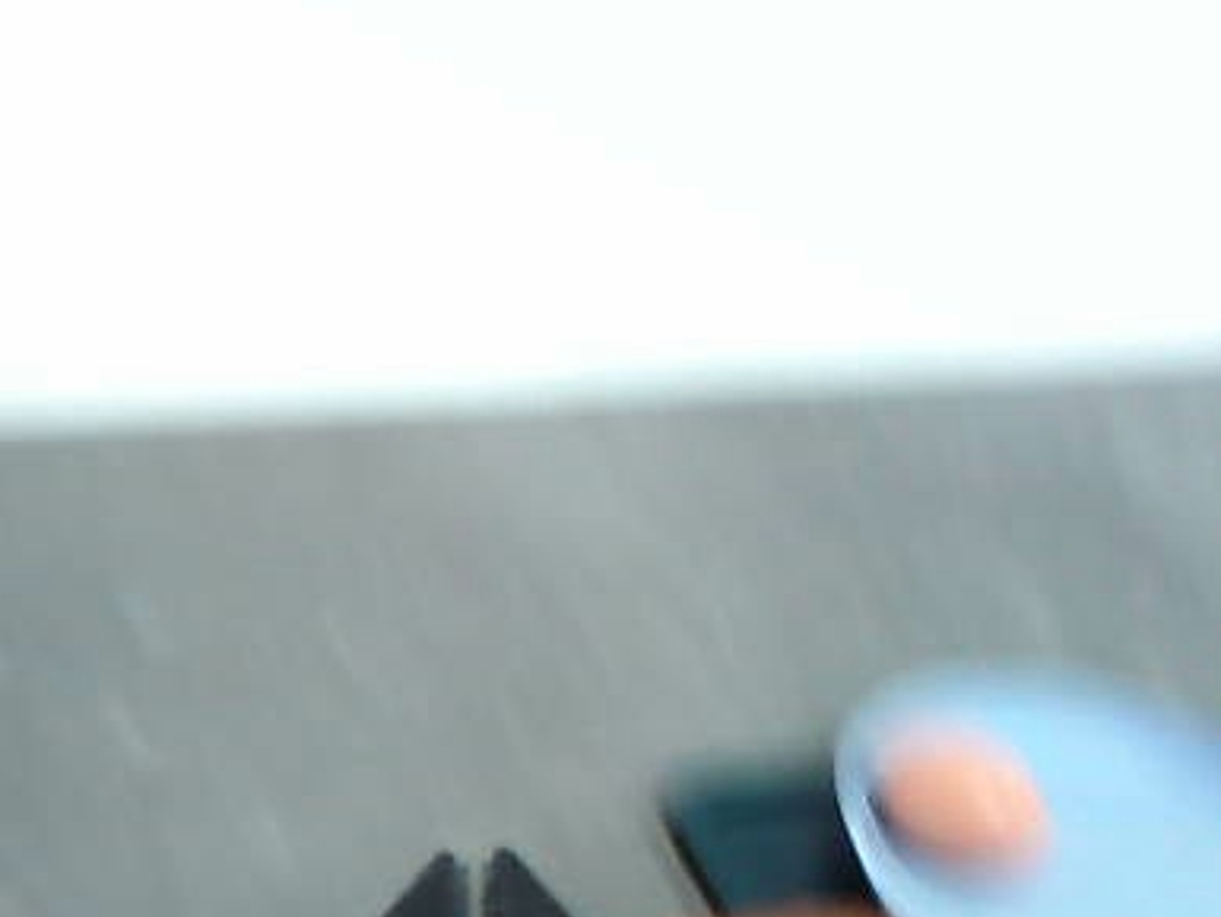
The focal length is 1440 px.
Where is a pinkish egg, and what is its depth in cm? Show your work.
Pixel: (956, 788)
Edge pixels: (880, 798), (1041, 798)
Size in pixels = 1041 - 880 = 161 px
True size ≈ 5.6 cm
Distance = focal length * true size / size in pixels = 1440 * 5.6 / 161 = 50.1 cm
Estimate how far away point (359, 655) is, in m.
0.61
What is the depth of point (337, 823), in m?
0.52
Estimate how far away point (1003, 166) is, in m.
0.91
